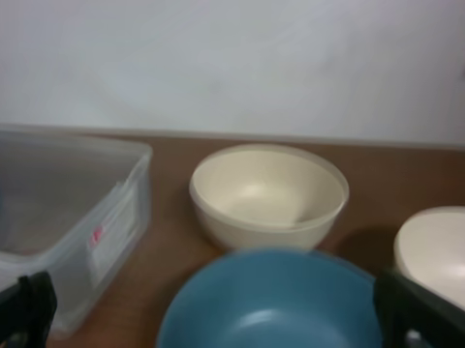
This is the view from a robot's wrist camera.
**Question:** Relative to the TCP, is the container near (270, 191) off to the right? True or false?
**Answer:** true

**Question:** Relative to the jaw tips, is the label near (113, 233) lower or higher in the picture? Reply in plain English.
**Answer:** The label near (113, 233) is higher in the picture.

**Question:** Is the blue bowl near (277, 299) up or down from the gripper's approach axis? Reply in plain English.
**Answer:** For pointing at the blue bowl near (277, 299), the required vertical shift in the gripper's own frame is down.

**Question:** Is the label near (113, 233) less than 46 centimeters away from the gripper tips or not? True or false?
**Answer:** true

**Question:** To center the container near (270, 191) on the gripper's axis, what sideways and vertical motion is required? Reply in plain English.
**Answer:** The alignment correction needed for the container near (270, 191) in the gripper's frame is 0.086 meters right and 0.132 meters down.

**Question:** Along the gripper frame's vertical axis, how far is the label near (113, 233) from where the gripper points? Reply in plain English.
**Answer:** For the arm to point straight at the label near (113, 233), its up/down shift in the gripper frame is 0.097 meters down.

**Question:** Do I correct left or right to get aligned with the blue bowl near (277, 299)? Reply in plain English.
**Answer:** Relative to the gripper, the blue bowl near (277, 299) is on the right.

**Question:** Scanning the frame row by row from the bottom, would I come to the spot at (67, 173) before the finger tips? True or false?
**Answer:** False.

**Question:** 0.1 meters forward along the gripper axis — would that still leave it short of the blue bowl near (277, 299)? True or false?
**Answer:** true

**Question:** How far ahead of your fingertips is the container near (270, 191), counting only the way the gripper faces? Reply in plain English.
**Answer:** The fingertips would come level with the container near (270, 191) after a forward move of 0.312 meters.

